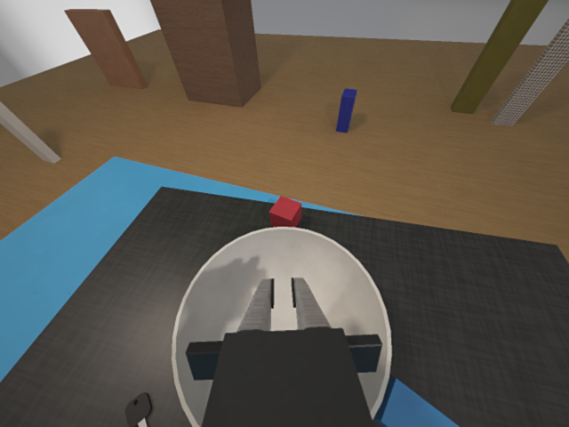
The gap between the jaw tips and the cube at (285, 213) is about 15.1cm.
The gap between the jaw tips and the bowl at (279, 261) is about 10.6cm.
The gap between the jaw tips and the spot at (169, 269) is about 20.9cm.
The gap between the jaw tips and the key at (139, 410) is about 19.7cm.
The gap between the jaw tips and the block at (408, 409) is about 15.5cm.
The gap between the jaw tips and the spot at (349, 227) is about 19.5cm.
